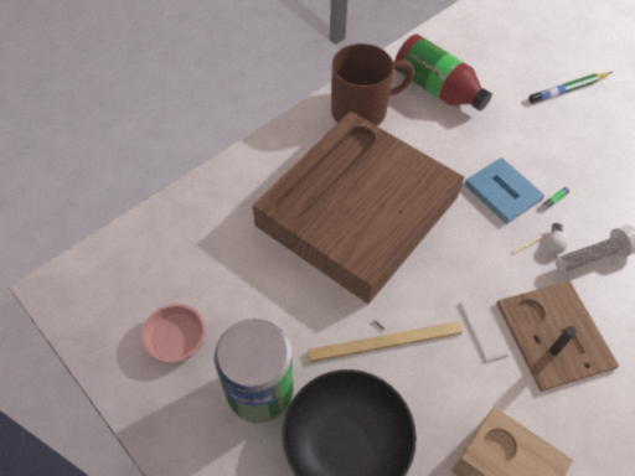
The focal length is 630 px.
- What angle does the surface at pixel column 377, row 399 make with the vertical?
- Around 48°.
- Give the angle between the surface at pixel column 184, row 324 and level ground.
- Around 0°.
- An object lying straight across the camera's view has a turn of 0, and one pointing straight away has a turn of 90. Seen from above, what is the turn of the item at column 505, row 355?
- Around 73°.
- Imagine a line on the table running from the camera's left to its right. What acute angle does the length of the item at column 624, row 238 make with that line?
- Around 22°.
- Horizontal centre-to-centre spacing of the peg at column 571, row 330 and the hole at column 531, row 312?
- Around 2 inches.
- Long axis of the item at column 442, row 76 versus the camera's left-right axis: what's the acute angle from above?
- Around 44°.
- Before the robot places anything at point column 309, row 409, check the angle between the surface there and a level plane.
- Around 40°.
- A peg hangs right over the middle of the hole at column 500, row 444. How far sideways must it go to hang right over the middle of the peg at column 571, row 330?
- Around 6 inches.
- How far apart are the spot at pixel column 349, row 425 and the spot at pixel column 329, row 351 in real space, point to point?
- Around 3 inches.
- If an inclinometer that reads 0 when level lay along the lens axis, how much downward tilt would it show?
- Around 58°.
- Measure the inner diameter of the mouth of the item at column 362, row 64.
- Around 3 inches.
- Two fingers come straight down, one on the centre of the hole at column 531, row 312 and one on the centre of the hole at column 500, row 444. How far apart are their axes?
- Around 7 inches.
